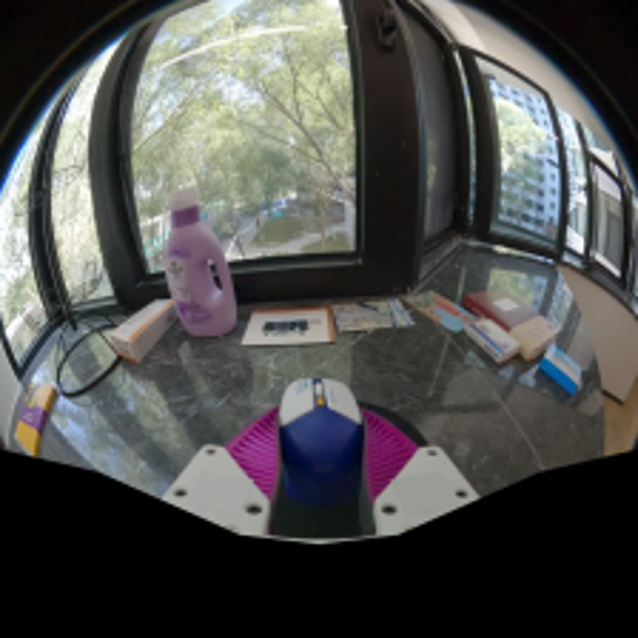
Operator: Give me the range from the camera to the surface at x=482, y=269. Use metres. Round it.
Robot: about 0.70 metres
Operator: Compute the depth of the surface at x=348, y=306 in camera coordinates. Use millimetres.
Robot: about 514 millimetres
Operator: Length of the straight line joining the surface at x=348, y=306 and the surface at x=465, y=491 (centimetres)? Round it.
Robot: about 46 centimetres
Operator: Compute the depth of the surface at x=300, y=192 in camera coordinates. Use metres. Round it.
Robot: about 0.46 metres
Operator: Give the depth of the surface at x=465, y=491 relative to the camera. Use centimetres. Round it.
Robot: about 6 centimetres
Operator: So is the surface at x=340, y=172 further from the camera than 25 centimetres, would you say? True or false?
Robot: true
